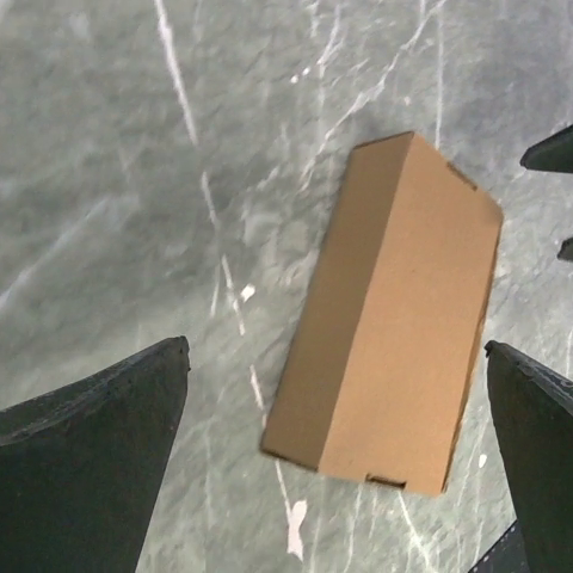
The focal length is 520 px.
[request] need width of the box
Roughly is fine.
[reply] approx. 11 centimeters
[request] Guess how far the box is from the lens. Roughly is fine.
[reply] approx. 26 centimeters
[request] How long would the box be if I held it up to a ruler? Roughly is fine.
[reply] approx. 18 centimeters
